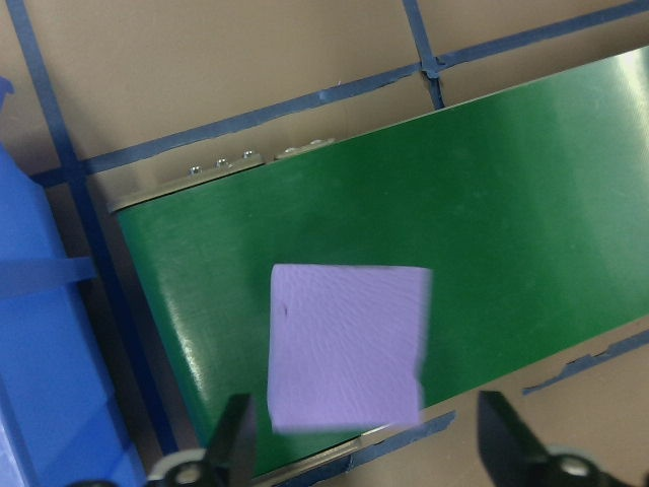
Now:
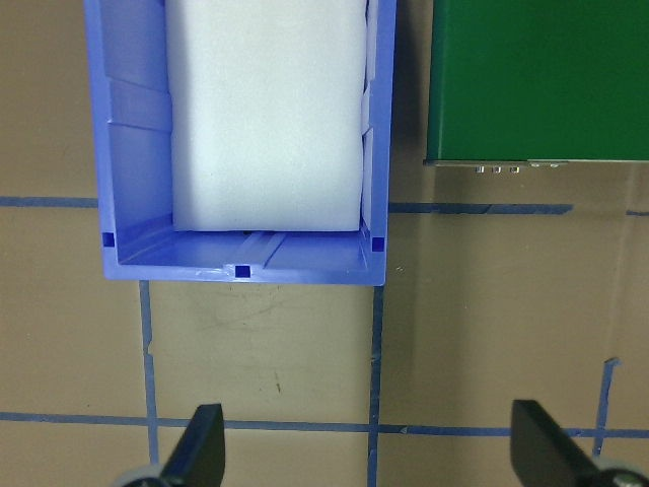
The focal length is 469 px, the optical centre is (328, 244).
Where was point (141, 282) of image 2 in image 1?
out of view
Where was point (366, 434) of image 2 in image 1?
out of view
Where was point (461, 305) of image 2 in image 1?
out of view
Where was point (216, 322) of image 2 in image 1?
out of view
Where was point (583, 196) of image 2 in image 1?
[462, 397]
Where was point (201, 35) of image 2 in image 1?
out of view
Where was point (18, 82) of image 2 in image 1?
out of view
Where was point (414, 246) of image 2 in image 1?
out of view
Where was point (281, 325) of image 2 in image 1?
out of view
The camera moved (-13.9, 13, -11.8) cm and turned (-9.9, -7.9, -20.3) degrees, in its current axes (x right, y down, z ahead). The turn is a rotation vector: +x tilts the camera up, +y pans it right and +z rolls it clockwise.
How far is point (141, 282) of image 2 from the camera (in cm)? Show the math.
Same point in image 1: out of view, so can't triangulate
Depth by eye ≈ 48.5 cm
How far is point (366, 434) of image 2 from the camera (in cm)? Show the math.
Same point in image 1: out of view, so can't triangulate
Depth by eye ≈ 50.8 cm
